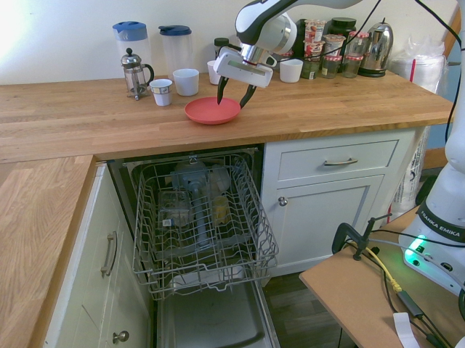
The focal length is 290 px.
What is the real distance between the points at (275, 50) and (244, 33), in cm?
11.1
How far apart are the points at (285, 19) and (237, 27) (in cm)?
13.4
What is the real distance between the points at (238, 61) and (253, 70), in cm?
6.5
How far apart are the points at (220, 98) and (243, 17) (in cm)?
28.4
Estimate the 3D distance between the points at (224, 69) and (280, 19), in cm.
22.4
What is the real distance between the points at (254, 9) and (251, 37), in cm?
6.2
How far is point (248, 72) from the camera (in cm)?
93.4
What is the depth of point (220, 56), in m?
0.88
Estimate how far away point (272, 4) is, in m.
0.67
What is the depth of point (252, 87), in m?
0.98
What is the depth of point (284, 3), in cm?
65.2
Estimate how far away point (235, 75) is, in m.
0.93
